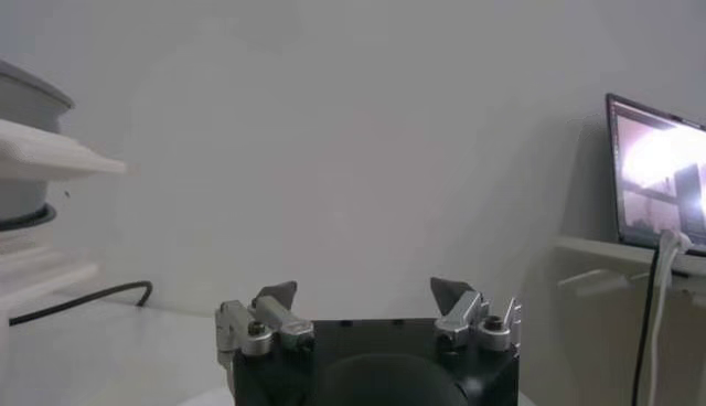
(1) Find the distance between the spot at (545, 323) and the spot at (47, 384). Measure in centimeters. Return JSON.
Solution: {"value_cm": 71.4}
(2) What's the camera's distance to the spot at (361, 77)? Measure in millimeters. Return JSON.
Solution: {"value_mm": 569}
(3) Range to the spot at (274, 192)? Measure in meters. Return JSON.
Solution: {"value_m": 0.539}
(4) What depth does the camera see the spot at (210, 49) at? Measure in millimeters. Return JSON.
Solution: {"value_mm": 509}
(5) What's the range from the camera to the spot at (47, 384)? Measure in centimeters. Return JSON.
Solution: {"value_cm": 29.2}
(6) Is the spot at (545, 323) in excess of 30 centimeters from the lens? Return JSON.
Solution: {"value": true}
